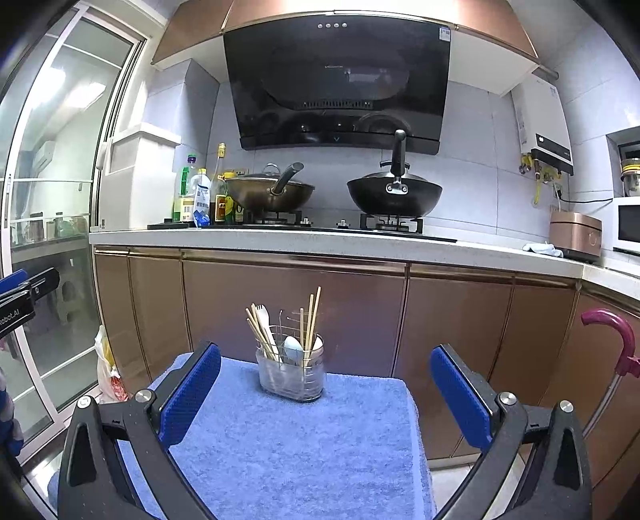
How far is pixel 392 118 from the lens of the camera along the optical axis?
2.715 feet

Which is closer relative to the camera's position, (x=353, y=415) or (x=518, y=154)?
(x=353, y=415)

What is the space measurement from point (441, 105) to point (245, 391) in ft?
3.76

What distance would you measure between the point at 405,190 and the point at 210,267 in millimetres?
552

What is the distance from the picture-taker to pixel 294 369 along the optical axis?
0.45 metres

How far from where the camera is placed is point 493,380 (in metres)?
0.53

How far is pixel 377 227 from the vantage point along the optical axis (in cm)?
80.5

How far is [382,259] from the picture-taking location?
50.8 cm

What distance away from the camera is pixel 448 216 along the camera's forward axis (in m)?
1.00

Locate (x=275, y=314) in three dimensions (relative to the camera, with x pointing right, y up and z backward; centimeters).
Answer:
(-11.9, -9.8, -56.8)

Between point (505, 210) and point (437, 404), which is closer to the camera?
point (437, 404)

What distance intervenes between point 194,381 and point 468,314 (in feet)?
1.92

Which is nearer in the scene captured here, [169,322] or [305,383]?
[305,383]

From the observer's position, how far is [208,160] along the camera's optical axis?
3.557 feet

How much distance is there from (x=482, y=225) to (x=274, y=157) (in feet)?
3.39

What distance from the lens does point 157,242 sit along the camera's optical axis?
57.2cm

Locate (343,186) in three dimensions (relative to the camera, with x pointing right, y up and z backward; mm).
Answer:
(76, 378, -1037)

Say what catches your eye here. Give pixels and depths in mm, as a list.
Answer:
- utensil holder (290, 376): 458 mm
- blue towel (288, 440): 357 mm
